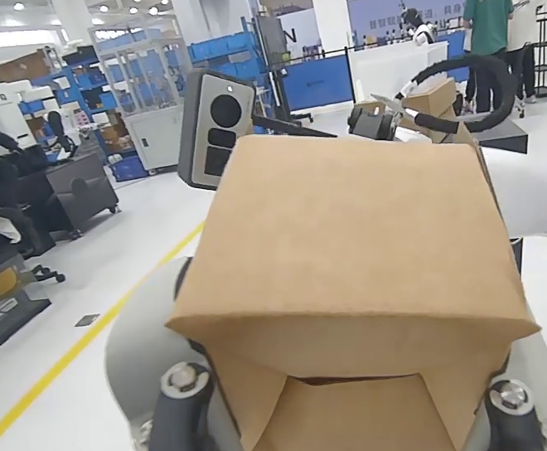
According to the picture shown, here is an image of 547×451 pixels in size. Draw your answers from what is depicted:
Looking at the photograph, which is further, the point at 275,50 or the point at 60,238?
the point at 275,50

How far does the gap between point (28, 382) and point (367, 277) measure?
2.62 m

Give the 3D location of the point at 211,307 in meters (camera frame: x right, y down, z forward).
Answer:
(-0.013, 0.017, 0.086)

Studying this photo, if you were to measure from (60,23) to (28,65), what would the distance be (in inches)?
31.05

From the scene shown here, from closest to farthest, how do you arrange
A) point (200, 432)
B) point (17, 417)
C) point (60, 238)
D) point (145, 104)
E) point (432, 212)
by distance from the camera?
point (200, 432), point (432, 212), point (17, 417), point (60, 238), point (145, 104)

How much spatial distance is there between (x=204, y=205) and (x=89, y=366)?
8.065 feet

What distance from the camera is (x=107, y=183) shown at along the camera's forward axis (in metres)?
5.05

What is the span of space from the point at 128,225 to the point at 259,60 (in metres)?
3.46

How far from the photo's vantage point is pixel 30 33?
7004 millimetres

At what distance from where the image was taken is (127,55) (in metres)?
6.12

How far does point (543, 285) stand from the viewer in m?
1.73

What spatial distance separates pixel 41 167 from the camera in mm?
4573

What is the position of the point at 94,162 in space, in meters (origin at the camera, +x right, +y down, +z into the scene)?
(-1.963, -0.678, 4.975)

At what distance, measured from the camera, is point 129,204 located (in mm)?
5327

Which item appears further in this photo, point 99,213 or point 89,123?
point 89,123

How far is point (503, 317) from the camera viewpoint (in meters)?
0.07

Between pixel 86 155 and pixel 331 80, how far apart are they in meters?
4.62

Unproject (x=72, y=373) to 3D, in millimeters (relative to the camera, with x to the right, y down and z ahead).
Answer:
(-1044, 766, 2164)

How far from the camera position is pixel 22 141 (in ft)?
14.82

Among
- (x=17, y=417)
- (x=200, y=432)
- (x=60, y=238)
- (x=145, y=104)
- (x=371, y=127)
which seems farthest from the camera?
(x=145, y=104)

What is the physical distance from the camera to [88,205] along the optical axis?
4733mm

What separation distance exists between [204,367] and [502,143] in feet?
3.63

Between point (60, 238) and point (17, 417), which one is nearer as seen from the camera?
point (17, 417)
